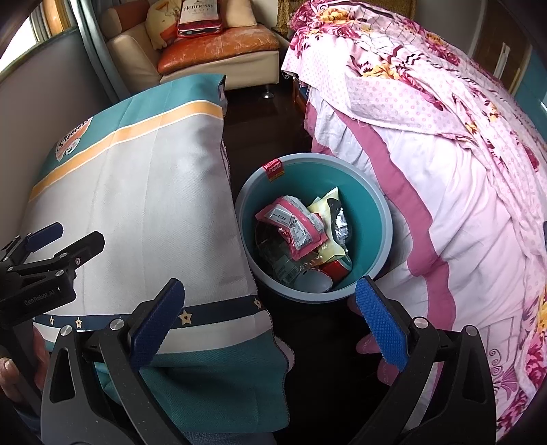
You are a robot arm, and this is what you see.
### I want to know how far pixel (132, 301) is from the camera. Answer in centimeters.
19.1

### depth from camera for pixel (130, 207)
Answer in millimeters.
247

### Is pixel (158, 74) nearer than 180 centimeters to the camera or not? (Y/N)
Y

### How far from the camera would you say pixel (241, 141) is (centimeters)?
103.0

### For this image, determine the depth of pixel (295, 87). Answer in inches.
30.6

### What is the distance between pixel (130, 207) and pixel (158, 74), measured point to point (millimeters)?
977

